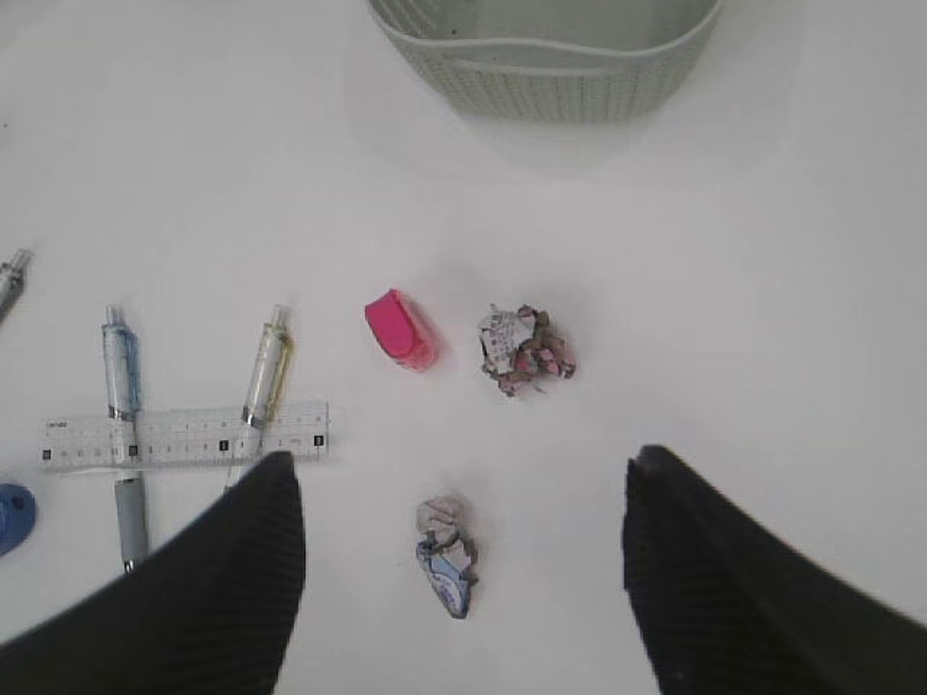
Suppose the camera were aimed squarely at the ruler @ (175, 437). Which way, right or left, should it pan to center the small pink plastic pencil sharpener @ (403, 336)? Right
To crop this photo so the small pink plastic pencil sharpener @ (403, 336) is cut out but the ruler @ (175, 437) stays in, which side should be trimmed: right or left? Right
